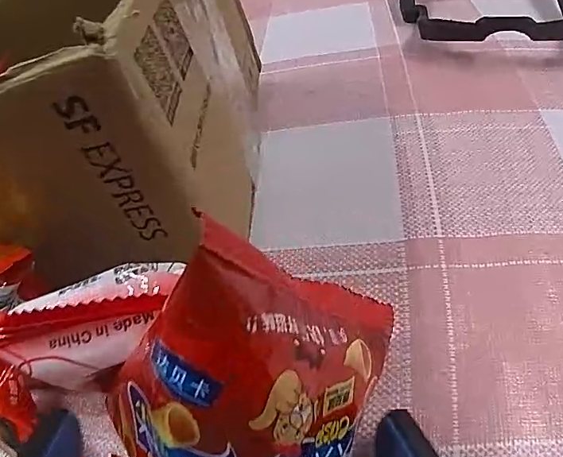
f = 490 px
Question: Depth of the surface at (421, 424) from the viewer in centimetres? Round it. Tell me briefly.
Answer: That's 13 cm.

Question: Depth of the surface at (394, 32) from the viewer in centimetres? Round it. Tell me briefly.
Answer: That's 30 cm.

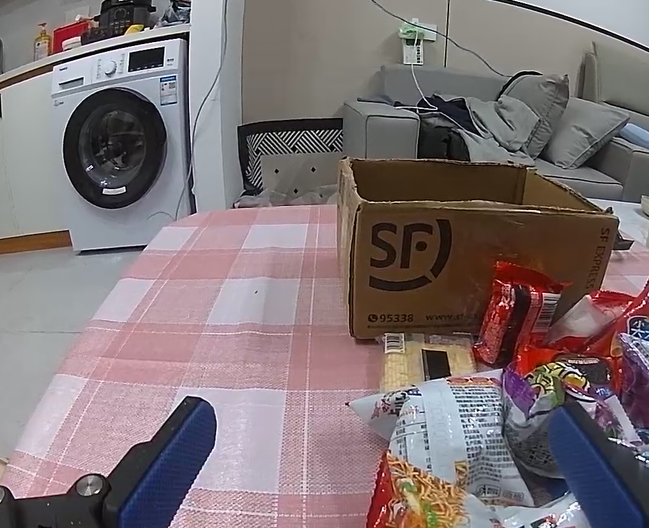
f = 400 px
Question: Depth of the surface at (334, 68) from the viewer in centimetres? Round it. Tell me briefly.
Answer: That's 220 cm.

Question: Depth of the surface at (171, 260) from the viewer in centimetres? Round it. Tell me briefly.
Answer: That's 52 cm.

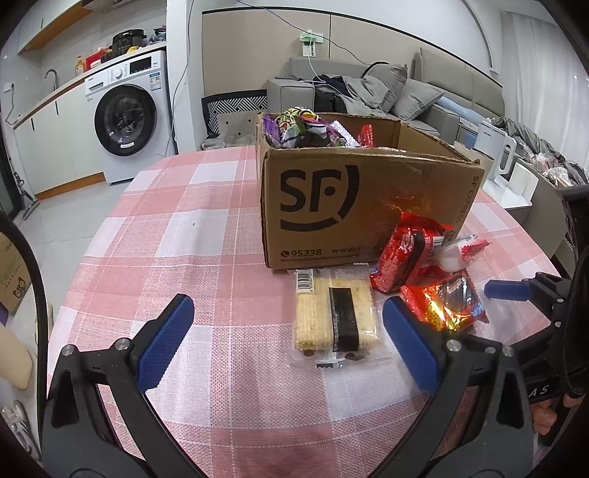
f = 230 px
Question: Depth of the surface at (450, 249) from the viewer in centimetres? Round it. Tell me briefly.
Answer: That's 19 cm.

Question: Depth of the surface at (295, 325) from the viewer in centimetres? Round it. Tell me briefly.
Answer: That's 18 cm.

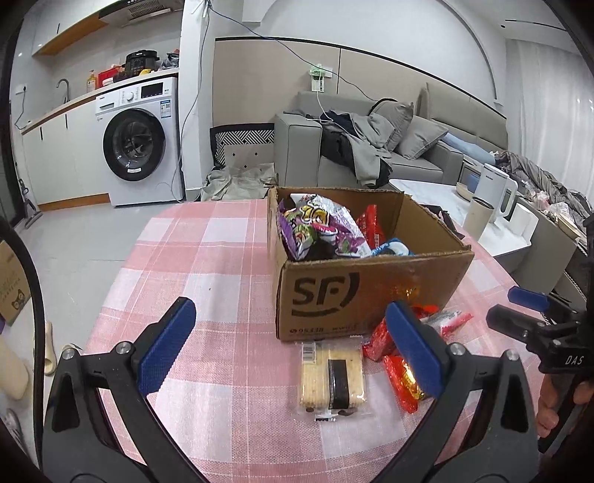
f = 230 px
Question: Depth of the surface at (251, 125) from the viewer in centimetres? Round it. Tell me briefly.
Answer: That's 210 cm.

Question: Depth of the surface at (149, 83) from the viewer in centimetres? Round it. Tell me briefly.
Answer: That's 117 cm.

